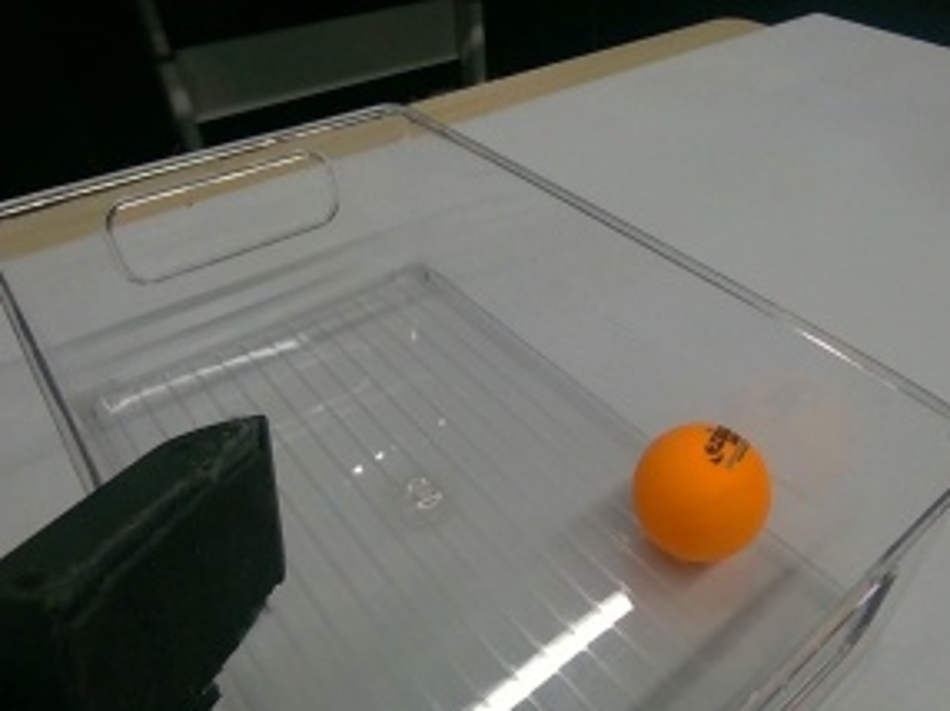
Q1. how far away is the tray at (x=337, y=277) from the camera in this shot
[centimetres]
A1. 34 cm.

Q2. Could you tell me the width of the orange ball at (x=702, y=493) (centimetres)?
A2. 4 cm.

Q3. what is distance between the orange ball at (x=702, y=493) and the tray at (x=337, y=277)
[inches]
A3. 9 in.

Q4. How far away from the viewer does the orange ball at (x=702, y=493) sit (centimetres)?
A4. 20 cm.

